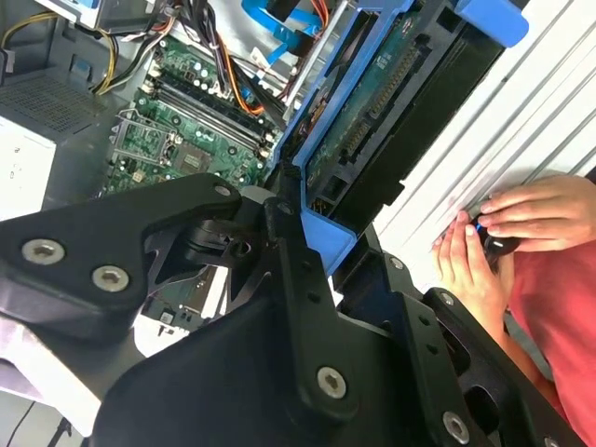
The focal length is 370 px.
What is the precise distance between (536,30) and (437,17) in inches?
15.96

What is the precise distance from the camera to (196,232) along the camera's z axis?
4.11 inches

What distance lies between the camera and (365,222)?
0.124 metres

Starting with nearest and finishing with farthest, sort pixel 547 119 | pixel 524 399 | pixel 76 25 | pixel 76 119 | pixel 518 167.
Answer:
1. pixel 524 399
2. pixel 76 119
3. pixel 76 25
4. pixel 547 119
5. pixel 518 167

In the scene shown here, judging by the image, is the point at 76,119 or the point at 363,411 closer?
the point at 363,411

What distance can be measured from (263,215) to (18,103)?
338 millimetres

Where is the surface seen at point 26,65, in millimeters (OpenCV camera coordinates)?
(-283, -164, 384)

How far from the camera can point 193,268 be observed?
10.6 centimetres

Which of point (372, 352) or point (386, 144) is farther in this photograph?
point (386, 144)

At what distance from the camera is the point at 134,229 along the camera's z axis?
7.9 cm

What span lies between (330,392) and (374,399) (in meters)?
0.014

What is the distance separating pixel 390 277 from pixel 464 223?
0.433 metres

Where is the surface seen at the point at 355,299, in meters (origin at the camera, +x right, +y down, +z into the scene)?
(0.020, 0.026, 0.123)

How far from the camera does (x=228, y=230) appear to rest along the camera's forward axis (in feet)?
0.358

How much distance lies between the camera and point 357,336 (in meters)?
0.084

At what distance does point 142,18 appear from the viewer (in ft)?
1.062

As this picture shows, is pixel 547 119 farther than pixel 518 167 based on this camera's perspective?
No

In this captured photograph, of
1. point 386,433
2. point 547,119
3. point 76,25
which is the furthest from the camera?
point 547,119

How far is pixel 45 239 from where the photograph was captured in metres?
0.066

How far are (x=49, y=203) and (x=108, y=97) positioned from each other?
146 mm

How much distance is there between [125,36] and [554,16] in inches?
17.16

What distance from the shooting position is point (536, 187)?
17.57 inches

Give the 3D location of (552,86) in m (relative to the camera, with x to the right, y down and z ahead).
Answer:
(0.298, -0.158, 0.424)
